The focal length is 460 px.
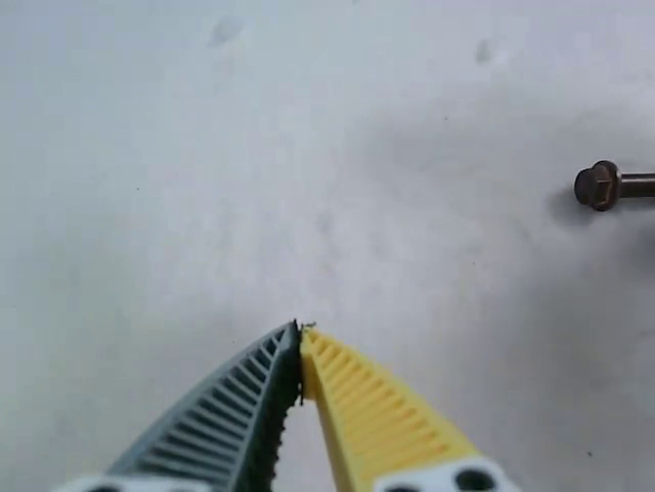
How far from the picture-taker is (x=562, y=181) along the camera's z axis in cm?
19.3

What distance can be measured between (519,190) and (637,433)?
9.6cm

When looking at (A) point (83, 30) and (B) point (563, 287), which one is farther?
(A) point (83, 30)

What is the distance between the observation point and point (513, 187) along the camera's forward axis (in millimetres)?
192

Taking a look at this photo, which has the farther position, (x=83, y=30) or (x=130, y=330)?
(x=83, y=30)

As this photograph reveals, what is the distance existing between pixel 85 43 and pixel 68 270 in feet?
0.451

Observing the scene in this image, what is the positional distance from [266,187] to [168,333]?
7.3cm

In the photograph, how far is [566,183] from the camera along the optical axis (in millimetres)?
192

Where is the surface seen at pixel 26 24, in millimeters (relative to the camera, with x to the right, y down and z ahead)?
(-176, -131, 267)

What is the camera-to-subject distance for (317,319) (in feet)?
0.572

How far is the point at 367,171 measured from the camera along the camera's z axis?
0.655ft

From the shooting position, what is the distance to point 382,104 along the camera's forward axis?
215 mm

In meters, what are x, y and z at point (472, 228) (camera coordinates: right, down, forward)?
(0.057, -0.009, 0.184)

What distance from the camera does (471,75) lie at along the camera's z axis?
0.220m

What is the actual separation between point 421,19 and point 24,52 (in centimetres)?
21.8

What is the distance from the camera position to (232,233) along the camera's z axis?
0.635 feet

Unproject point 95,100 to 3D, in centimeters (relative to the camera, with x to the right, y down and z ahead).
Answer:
(-11.8, -7.5, 23.4)

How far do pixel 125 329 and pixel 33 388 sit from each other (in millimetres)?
40

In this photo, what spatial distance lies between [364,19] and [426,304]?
6.14 inches

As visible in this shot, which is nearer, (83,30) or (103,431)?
(103,431)

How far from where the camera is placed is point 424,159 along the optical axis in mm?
200
